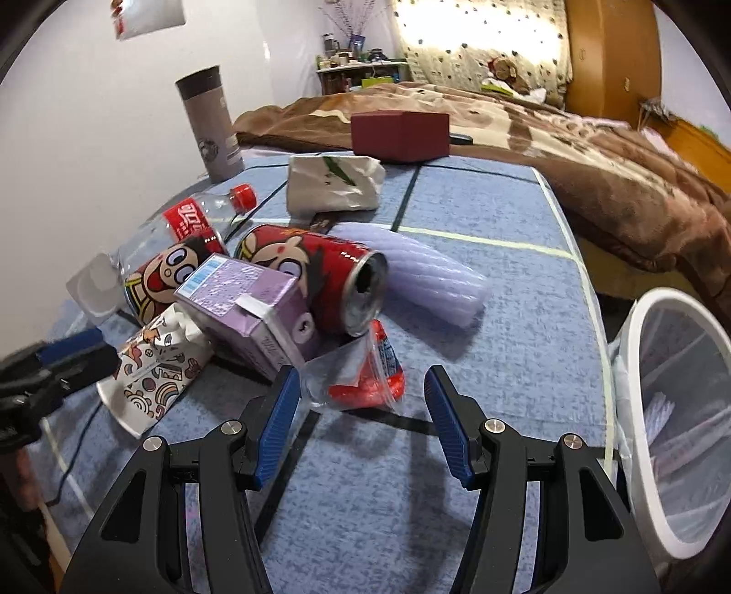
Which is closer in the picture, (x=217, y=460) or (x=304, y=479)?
(x=217, y=460)

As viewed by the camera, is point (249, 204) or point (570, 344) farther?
point (249, 204)

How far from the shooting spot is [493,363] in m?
0.137

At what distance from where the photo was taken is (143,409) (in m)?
0.124

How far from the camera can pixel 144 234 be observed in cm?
19.1

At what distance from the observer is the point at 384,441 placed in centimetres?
11.9

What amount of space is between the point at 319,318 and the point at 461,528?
0.120 m

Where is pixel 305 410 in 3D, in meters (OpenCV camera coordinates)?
(-0.027, 0.054, 0.134)

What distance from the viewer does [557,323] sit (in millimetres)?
145

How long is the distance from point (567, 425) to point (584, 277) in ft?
0.407

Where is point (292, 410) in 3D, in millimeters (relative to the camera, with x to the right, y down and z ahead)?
(-26, 41, 102)

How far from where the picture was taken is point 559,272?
0.172m

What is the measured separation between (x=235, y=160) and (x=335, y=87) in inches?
86.13

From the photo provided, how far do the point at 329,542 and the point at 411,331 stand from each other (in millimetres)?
120

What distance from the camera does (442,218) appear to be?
23.4 centimetres

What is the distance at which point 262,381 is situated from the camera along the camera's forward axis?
0.147m

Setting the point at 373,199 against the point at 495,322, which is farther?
the point at 373,199

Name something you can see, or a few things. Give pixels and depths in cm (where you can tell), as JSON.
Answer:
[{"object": "white mesh bin", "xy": [676, 411]}, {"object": "lilac ribbed cup", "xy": [421, 274], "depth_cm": 15.1}, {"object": "purple carton", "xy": [247, 306], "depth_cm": 11.4}, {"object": "brown blanket", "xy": [571, 137], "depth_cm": 62.0}]
